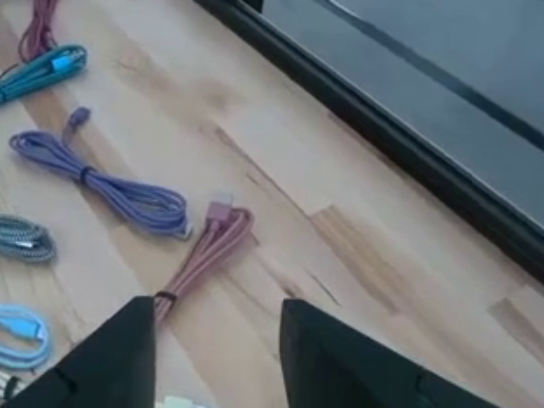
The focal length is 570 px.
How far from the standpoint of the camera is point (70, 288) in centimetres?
34.7

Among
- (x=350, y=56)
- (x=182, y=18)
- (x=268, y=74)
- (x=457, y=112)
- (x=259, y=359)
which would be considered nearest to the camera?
(x=259, y=359)

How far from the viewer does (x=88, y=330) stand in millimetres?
328

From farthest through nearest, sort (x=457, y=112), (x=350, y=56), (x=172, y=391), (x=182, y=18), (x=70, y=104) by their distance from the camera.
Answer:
(x=350, y=56) → (x=457, y=112) → (x=182, y=18) → (x=70, y=104) → (x=172, y=391)

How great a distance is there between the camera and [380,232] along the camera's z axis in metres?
0.420

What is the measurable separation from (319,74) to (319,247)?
0.610 feet

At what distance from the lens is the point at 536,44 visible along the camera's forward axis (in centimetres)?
241.0

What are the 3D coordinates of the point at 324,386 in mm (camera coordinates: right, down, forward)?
(7, 27, 86)

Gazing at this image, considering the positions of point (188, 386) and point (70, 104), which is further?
point (70, 104)

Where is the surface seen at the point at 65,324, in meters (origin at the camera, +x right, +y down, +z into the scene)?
(-0.123, 0.072, 0.328)

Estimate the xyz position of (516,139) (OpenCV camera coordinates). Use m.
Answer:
(0.755, -0.201, 1.985)

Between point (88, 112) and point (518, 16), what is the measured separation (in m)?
2.473

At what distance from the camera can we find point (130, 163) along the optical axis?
0.432m

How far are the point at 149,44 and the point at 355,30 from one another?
6.293ft

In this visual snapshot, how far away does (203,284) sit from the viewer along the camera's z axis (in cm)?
36.5

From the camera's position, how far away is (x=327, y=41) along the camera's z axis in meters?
2.279

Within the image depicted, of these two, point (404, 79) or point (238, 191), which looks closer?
point (238, 191)

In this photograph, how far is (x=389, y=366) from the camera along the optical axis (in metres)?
0.081

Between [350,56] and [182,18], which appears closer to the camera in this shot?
[182,18]

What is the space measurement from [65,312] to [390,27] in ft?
7.427

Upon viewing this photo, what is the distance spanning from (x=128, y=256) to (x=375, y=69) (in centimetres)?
192.9

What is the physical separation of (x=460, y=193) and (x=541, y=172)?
5.225 ft

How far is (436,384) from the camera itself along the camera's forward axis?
76mm
